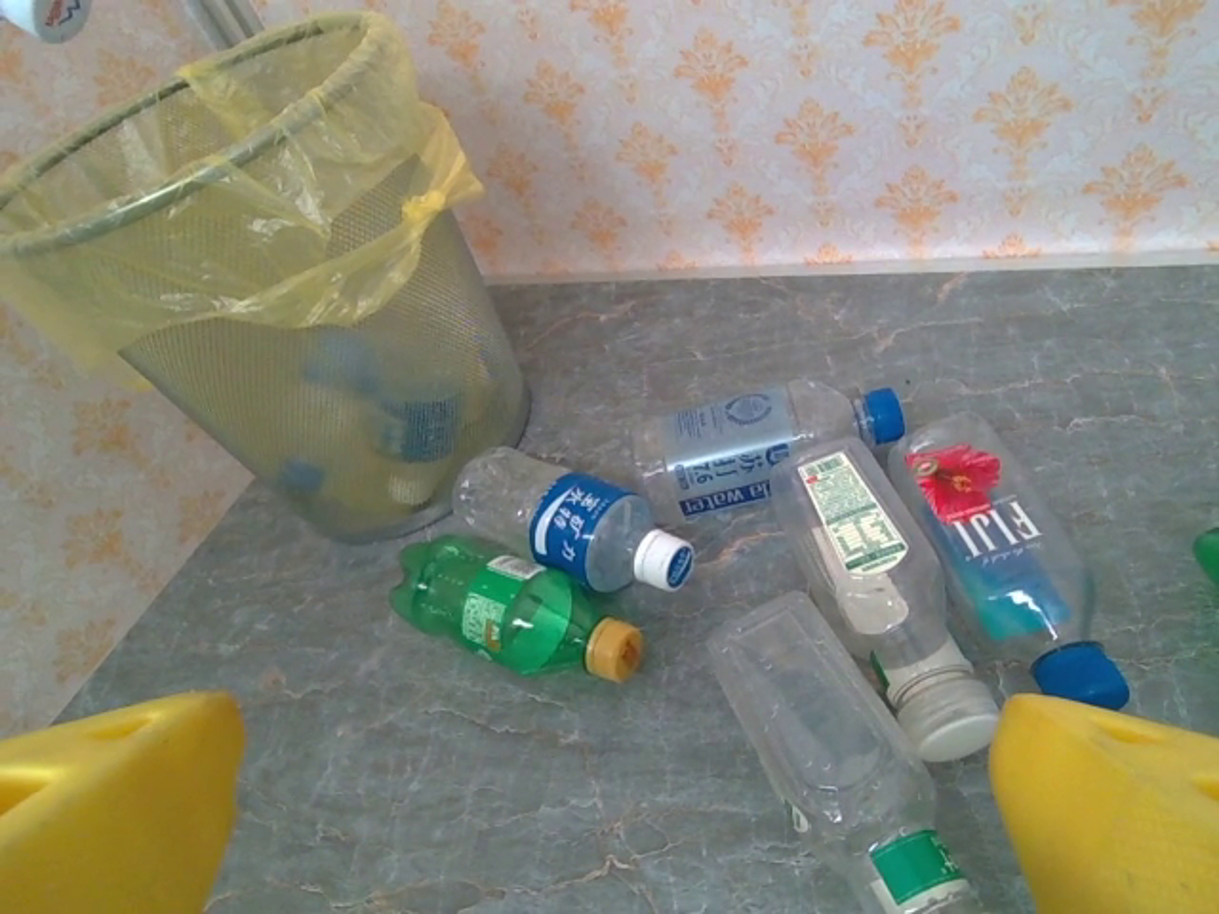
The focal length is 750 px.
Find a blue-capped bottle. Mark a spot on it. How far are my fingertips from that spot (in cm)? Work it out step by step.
Where the fingertips would meet: pixel (620, 730), depth ≈ 9.3 cm
Blue-capped bottle: pixel (581, 524), depth ≈ 41.9 cm
Ahead = object depth - fingertip depth = 41.9 - 9.3 = 32.6 cm
Right of the fingertips ≈ -2.0 cm
Down from the fingertips ≈ 0.6 cm
Distance = sqrt(ahead^2 + right^2 + down^2) = sqrt(32.6^2 + (-2.0)^2 + 0.6^2) = 32.7 cm
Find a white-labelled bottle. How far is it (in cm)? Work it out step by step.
Pixel: (848, 775)
Opposite edges: (789, 805), (906, 737)
Span in the image = sqrt((906 - 789)^2 + (805 - 737)^2) = 135 px
True span ≈ 5.5 cm
Depth = focal length * true span / span in the image = 750 * 5.5 / 135 = 30.6 cm
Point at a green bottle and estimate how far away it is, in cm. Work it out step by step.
Pixel: (515, 610)
Opposite edges: (497, 662), (536, 567)
Span in the image = sqrt((536 - 497)^2 + (662 - 567)^2) = 103 px
True span ≈ 5.5 cm
Depth = focal length * true span / span in the image = 750 * 5.5 / 103 = 40.0 cm
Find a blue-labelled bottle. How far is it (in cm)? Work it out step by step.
Pixel: (1021, 585)
Opposite edges: (955, 609), (1068, 538)
Span in the image = sqrt((1068 - 955)^2 + (609 - 538)^2) = 133 px
True span ≈ 5.9 cm
Depth = focal length * true span / span in the image = 750 * 5.9 / 133 = 33.3 cm
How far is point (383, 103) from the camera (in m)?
0.400
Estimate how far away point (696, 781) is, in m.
0.365
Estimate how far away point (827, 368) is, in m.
0.534
